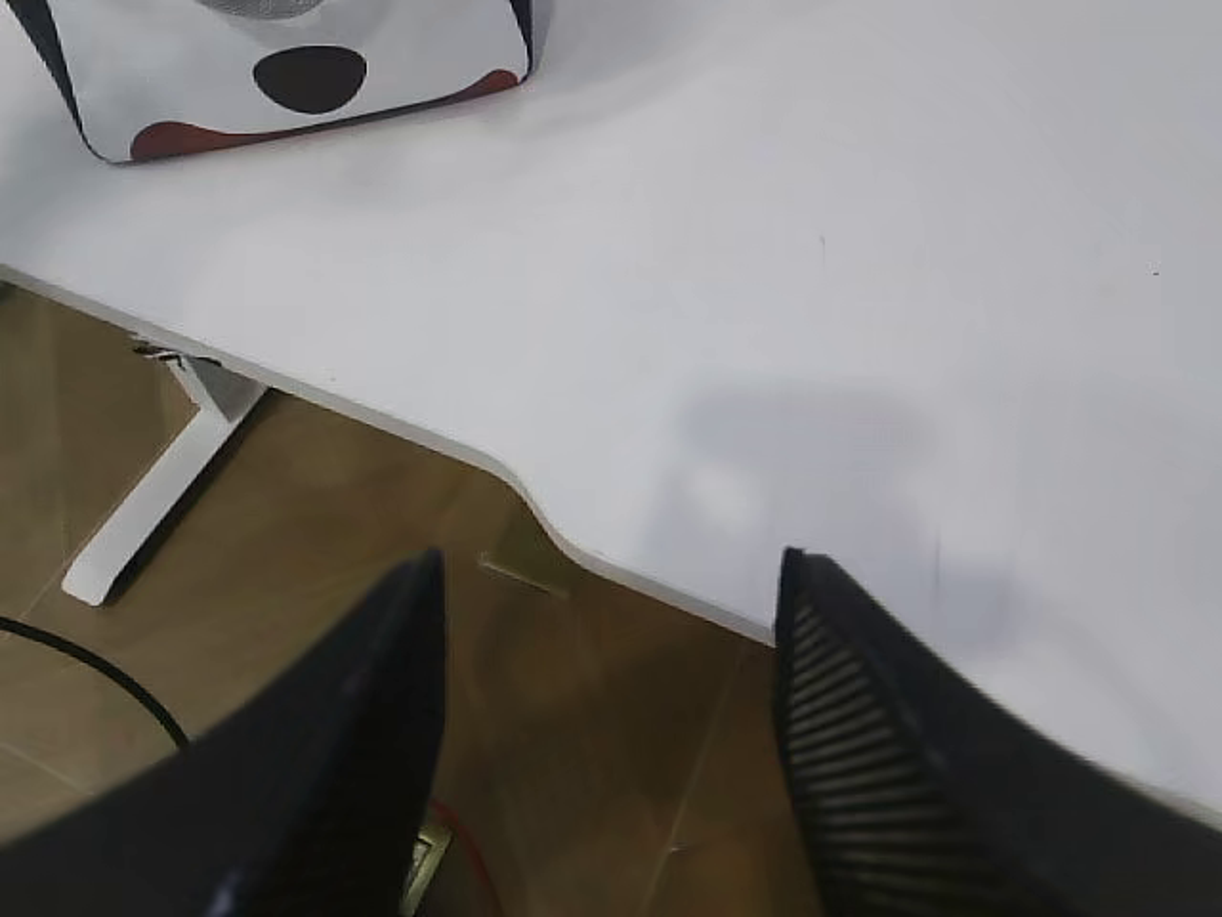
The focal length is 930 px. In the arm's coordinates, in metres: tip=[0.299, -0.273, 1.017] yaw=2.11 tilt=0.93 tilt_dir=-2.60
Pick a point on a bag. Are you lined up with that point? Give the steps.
Bag: at (163, 77)
Going straight down, the gripper lands at: (602, 820)
Error right in the image ≈ -0.208 m
Error up in the image ≈ 0.339 m
Image right, in the arm's axes = (cos(yaw), sin(yaw)) = (cos(2.11), sin(2.11)) = (-0.513, 0.858)
Image up, in the arm's axes = (-sin(yaw), cos(yaw)) = (-0.858, -0.513)
Move = error right × image right + error up × image up = -0.208 × (-0.513, 0.858) + 0.339 × (-0.858, -0.513) = (-0.184, -0.352) m
Target = tip + move = (0.299, -0.273) + (-0.184, -0.352) = (0.115, -0.625) m
Length of the move = √((-0.184)² + (-0.352)²) = 0.397 m
Lined up (within 0.02 m)? 0.397 ≥ 0.02, so no
